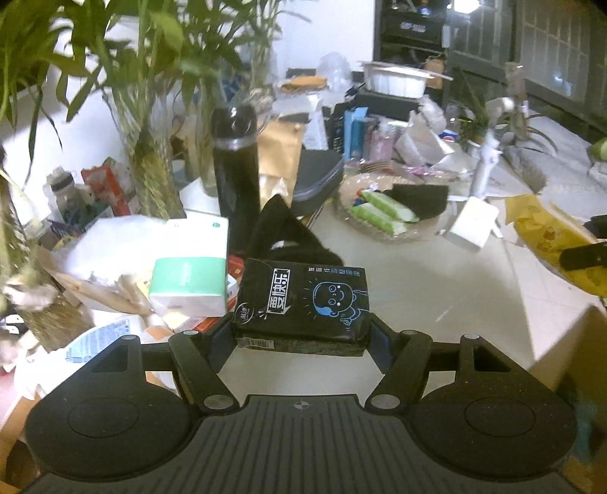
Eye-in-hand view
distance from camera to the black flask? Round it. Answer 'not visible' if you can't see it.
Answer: approx. 37 centimeters
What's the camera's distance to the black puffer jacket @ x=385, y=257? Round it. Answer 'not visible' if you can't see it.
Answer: not visible
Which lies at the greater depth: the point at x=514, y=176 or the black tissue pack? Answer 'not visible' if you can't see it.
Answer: the point at x=514, y=176
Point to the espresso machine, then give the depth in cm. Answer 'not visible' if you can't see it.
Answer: not visible
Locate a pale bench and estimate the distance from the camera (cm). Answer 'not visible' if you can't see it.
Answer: x=436, y=281, 43 centimeters
